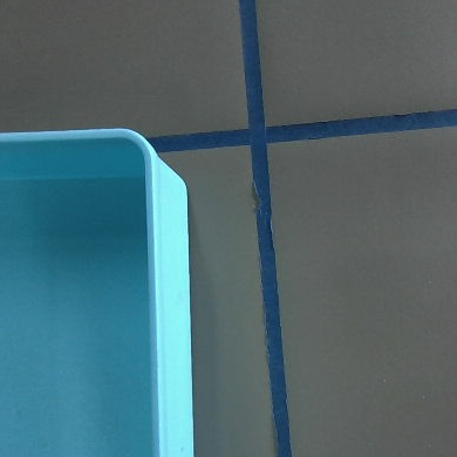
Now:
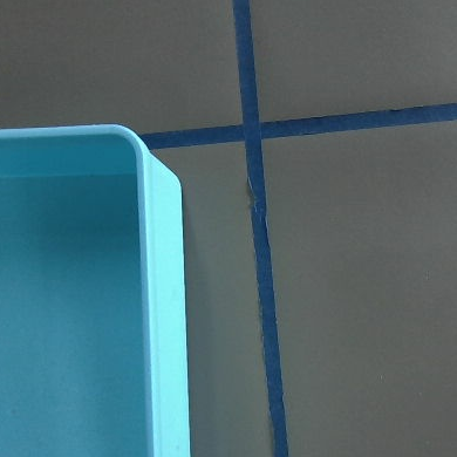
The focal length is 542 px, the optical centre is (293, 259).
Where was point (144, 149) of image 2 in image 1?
[152, 152]
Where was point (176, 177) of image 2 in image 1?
[182, 180]
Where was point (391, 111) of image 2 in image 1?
[396, 117]
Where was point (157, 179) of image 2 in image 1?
[165, 182]
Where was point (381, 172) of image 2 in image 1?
[385, 177]
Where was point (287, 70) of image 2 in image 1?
[293, 75]
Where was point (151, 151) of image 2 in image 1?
[159, 155]
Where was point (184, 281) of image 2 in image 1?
[189, 284]
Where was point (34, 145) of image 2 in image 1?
[43, 148]
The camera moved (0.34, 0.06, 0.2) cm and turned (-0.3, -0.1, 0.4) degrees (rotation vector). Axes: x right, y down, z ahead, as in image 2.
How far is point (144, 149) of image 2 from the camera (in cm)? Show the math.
In image 1: (152, 152)
Lens distortion: small
Corrected for the turn = (152, 152) rotated by (0.3, 0.1, -0.4) degrees = (152, 150)
Shift in x = 152 - 144 = 8 px, too small to triangulate
Depth: about 24.2 cm
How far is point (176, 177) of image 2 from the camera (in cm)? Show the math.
In image 1: (182, 180)
Lens distortion: small
Corrected for the turn = (182, 180) rotated by (0.3, 0.1, -0.4) degrees = (182, 178)
Shift in x = 182 - 176 = 6 px, too small to triangulate
Depth: about 33.5 cm
